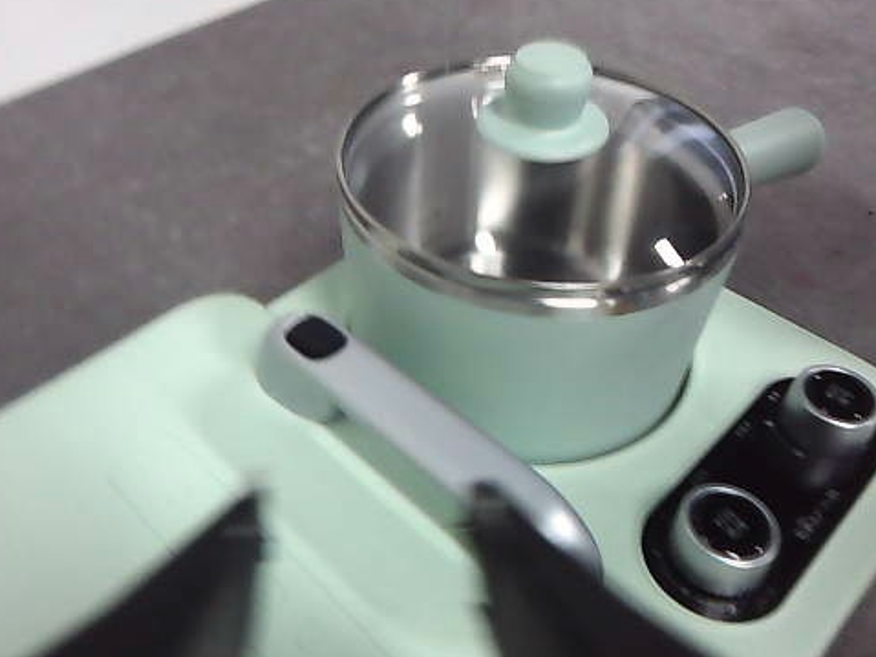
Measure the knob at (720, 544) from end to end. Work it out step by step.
True size ≈ 3.8 cm
Edge pixels: (699, 588), (746, 493)
Size in pixels = √((746 − 699)² + (588 − 493)²) = 106 px
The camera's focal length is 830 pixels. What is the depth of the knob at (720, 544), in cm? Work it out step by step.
Depth = focal length × true size / size in pixels = 830 × 3.8 / 106 = 29.8 cm
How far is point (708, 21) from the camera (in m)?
0.758
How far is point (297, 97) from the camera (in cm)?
66.1
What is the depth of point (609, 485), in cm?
33.0
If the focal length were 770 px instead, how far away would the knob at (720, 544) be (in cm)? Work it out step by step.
Depth = focal length × true size / size in pixels = 770 × 3.8 / 106 = 27.6 cm
